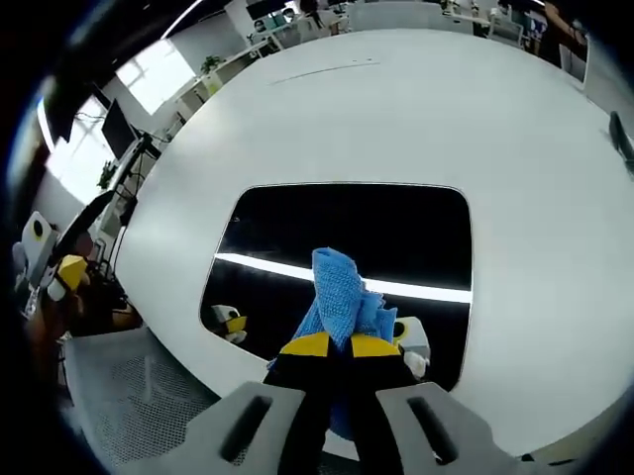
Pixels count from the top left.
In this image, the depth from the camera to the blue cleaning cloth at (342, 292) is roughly 10.7 centimeters.
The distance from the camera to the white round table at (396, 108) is 22.1 centimeters.
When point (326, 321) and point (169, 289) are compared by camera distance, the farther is point (169, 289).
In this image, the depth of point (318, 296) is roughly 11.2 centimeters.
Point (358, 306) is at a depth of 10.5 centimeters.
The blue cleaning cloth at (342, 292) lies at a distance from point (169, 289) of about 24.1 centimeters.
